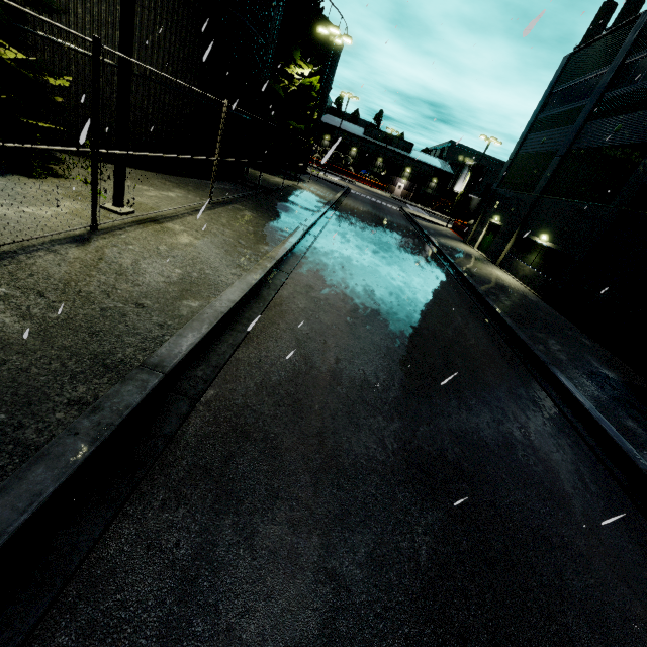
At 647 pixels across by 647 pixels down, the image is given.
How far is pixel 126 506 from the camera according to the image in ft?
8.69

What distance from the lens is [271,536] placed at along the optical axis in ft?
9.28

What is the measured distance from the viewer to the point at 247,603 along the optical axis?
2.38m

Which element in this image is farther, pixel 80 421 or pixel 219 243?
pixel 219 243

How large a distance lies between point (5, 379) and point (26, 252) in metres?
2.68

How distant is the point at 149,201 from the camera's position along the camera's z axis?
30.3 feet

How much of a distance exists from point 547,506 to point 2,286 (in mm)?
7846

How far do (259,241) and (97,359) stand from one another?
709 cm

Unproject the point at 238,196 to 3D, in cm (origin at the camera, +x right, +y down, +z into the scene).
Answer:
(-367, -545, 1391)

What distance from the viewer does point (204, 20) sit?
37.0ft

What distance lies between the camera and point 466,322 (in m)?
9.95

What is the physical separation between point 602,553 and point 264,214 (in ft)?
42.7

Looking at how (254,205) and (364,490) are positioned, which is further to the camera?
(254,205)

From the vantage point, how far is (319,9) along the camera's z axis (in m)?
22.6

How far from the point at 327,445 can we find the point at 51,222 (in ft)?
21.7

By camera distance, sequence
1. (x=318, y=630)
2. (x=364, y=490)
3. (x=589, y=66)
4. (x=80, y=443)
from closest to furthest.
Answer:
(x=318, y=630) → (x=80, y=443) → (x=364, y=490) → (x=589, y=66)

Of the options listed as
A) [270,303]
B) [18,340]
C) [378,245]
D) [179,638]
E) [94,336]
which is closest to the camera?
[179,638]

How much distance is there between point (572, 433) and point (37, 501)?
794cm

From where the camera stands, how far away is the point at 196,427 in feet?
11.5

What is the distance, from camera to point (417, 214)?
39062 millimetres

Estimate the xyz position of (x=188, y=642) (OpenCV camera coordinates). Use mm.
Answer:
(-879, 2078, 2107)

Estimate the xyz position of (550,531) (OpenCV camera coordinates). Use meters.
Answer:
(2.77, 2.54, 3.95)

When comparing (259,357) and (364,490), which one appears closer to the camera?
(364,490)
